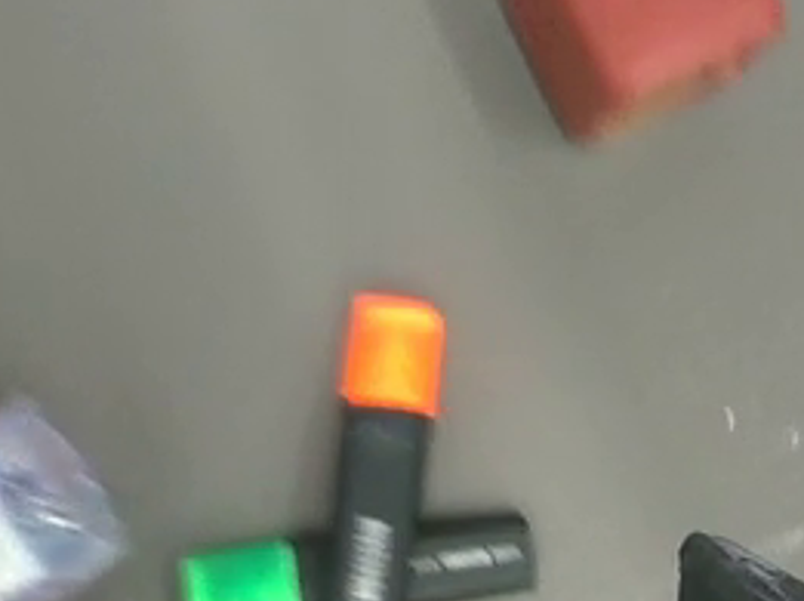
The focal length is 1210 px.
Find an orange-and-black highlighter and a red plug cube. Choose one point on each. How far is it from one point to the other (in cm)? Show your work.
Orange-and-black highlighter: pixel (392, 377), depth ≈ 35.9 cm
Red plug cube: pixel (645, 4), depth ≈ 32.5 cm
Difference across the image ≈ 12.0 cm
Depth difference = 35.9 - 32.5 = 3.4 cm
Distance = √(difference across the image² + depth difference²) = √(12.0² + 3.4²) = 12.5 cm
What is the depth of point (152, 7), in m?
0.383
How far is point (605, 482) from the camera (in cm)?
37.8
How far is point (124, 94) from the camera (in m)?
0.382
